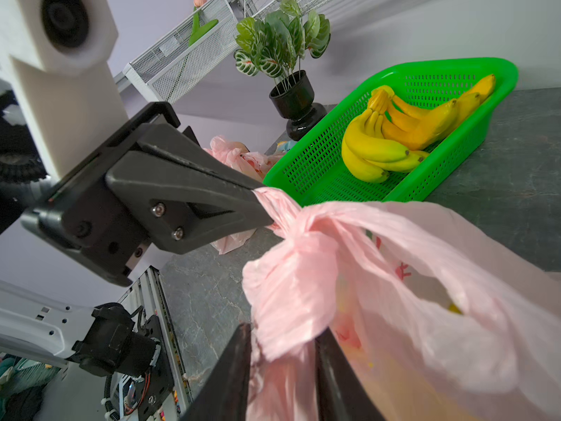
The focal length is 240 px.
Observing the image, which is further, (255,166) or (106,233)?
(255,166)

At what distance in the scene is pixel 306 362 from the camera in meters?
0.08

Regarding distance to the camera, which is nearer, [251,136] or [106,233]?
[106,233]

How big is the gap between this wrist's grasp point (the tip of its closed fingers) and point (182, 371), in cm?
43.3

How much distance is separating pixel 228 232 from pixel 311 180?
1.288ft

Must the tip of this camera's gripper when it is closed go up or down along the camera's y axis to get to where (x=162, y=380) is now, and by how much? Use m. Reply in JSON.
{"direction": "down", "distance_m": 0.231}

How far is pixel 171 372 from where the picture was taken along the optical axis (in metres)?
0.43

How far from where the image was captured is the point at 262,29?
1.466 ft

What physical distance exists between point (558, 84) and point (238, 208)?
1.807 feet

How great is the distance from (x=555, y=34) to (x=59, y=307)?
2.683 feet

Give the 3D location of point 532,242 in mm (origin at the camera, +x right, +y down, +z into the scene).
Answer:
(279, 34, 263)

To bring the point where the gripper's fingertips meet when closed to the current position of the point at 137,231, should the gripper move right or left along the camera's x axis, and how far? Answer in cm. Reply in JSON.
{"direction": "left", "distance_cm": 7.9}

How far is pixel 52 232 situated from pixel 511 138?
51.4 centimetres

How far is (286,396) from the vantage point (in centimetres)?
7.4

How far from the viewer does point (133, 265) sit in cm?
13.3

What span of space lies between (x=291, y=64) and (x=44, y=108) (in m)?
0.47

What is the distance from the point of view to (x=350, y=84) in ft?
2.13

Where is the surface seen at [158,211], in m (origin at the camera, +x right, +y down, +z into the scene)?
(-0.060, 0.000, 0.117)

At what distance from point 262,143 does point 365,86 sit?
413mm

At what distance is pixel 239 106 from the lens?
744 mm

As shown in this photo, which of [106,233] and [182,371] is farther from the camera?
[182,371]

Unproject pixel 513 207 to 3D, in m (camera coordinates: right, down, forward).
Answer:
(0.289, -0.004, 0.293)

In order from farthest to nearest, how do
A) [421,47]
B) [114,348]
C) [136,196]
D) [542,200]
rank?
[421,47]
[114,348]
[542,200]
[136,196]

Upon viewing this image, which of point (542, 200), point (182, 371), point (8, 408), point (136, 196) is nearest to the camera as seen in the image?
point (136, 196)

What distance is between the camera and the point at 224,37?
539 mm

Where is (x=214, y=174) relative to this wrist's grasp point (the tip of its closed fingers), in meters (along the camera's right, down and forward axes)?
(-0.032, -0.065, 0.016)

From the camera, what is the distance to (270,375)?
0.246 ft
